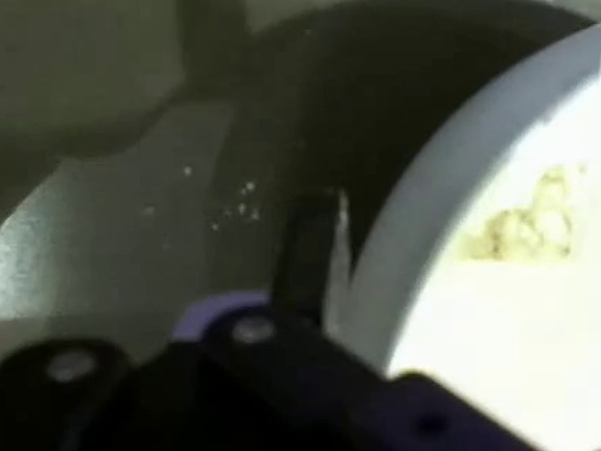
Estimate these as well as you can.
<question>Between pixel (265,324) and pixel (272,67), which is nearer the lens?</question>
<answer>Pixel (265,324).</answer>
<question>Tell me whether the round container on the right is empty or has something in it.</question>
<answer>It has some pale, lumpy material in it.</answer>
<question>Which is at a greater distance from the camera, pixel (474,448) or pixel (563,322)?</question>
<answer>Pixel (563,322).</answer>
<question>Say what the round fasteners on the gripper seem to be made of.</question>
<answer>They seem to be made of metal.</answer>
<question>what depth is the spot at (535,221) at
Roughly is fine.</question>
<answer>20 cm.</answer>
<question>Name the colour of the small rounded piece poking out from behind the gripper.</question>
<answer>Purple</answer>
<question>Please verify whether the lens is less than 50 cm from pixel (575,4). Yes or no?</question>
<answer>Yes.</answer>
